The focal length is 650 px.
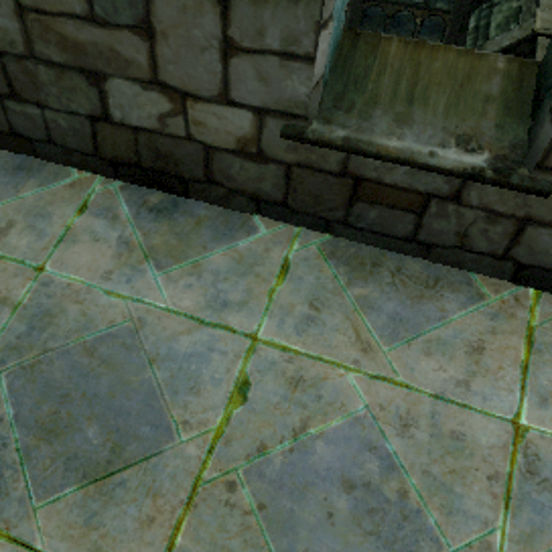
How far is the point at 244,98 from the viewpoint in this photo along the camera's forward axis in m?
2.90

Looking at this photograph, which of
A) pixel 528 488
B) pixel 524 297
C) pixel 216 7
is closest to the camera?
pixel 216 7

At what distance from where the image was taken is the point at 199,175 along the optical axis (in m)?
3.47

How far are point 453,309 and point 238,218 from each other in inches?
46.8

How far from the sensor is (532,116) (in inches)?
117

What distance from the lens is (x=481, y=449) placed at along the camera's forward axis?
123 inches

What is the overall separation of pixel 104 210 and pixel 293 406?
1.50 metres

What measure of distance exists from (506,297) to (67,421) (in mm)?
2227

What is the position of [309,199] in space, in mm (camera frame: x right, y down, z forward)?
(152, -411, 3417)

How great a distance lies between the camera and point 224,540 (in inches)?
112

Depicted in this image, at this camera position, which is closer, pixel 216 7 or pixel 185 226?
pixel 216 7

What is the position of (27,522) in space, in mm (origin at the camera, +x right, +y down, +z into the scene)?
(-1074, 1034, 2799)

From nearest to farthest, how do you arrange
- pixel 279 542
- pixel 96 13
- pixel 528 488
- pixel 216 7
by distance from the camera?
pixel 216 7 → pixel 96 13 → pixel 279 542 → pixel 528 488

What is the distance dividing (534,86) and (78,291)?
241 cm

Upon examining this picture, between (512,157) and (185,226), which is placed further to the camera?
(185,226)

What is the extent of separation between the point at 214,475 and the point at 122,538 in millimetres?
455

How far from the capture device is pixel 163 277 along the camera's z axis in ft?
11.3

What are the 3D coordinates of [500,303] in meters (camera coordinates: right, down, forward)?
(1.07, 0.10, 3.50)

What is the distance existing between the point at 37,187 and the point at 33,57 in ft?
2.91

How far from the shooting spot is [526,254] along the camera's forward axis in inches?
131

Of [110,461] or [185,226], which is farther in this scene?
[185,226]

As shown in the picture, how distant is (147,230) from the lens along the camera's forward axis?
141 inches

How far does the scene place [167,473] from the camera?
295 cm
